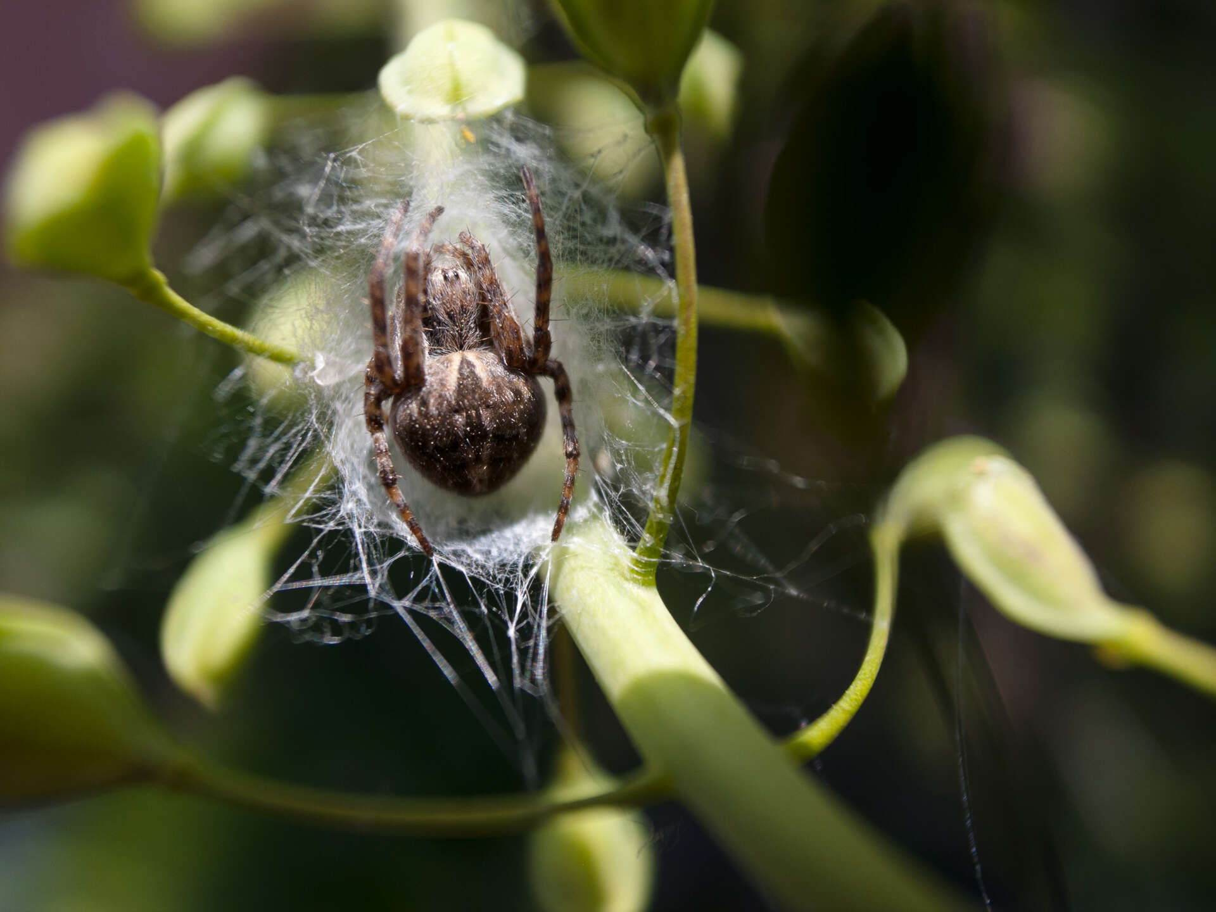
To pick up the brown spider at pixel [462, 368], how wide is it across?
6 mm.

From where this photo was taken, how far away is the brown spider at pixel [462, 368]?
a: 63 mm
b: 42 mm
b: 42 mm

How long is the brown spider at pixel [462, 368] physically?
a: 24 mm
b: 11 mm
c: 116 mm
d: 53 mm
b: 11 mm

